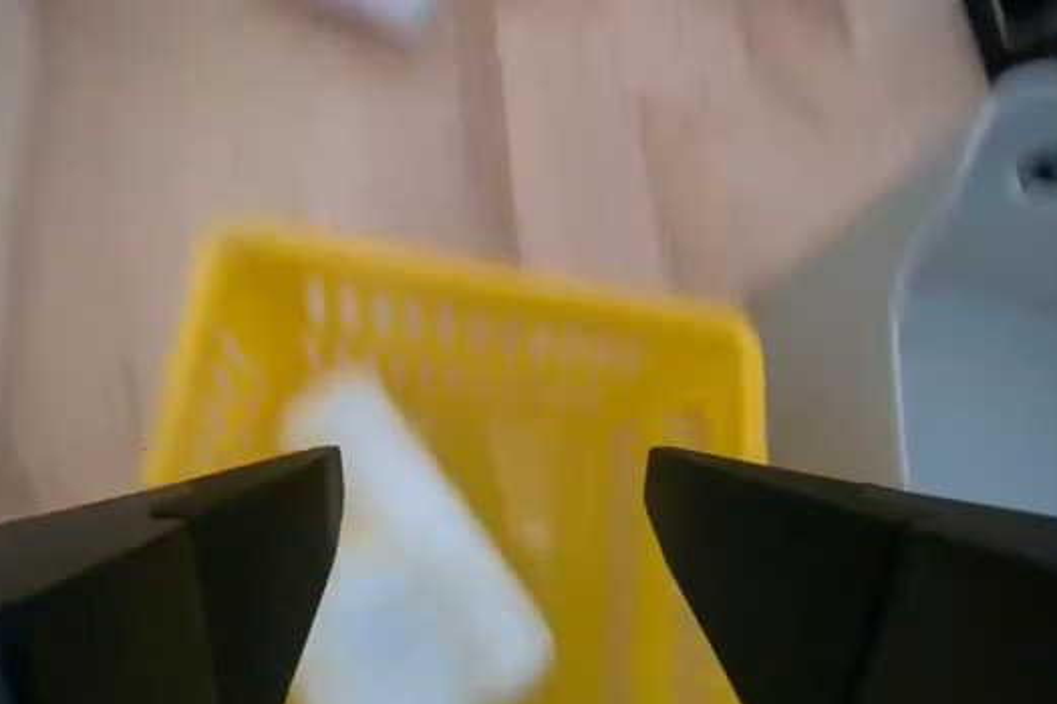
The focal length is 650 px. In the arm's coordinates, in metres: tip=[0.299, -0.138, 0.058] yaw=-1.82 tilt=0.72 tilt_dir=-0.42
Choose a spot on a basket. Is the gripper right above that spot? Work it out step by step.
Basket: at (550, 375)
Spot straight below the gripper: (464, 512)
Offset right in the image ≈ 0.020 m
Offset up in the image ≈ 0.031 m
Image right, in the arm's axes = (cos(yaw), sin(yaw)) = (cos(-1.82), sin(-1.82)) = (-0.247, -0.969)
Image up, in the arm's axes = (-sin(yaw), cos(yaw)) = (0.969, -0.247)
Move = offset right · image right + offset up · image up = 0.020 · (-0.247, -0.969) + 0.031 · (0.969, -0.247) = (0.025, -0.027) m
Target = tip + move = (0.299, -0.138) + (0.025, -0.027) = (0.324, -0.165) m
Distance to move = √(0.025² + (-0.027)²) = 0.037 m
Lined up (within 0.02 m)? 0.037 ≥ 0.02, so no
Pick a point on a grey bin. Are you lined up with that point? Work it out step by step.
Grey bin: at (917, 324)
Spot straight below the gripper: (464, 512)
Offset right in the image ≈ 0.152 m
Offset up in the image ≈ 0.063 m
Image right, in the arm's axes = (cos(yaw), sin(yaw)) = (cos(-1.82), sin(-1.82)) = (-0.247, -0.969)
Image up, in the arm's axes = (-sin(yaw), cos(yaw)) = (0.969, -0.247)
Move = offset right · image right + offset up · image up = 0.152 · (-0.247, -0.969) + 0.063 · (0.969, -0.247) = (0.024, -0.163) m
Target = tip + move = (0.299, -0.138) + (0.024, -0.163) = (0.323, -0.301) m
Distance to move = √(0.024² + (-0.163)²) = 0.165 m
Lined up (within 0.02 m)? 0.165 ≥ 0.02, so no
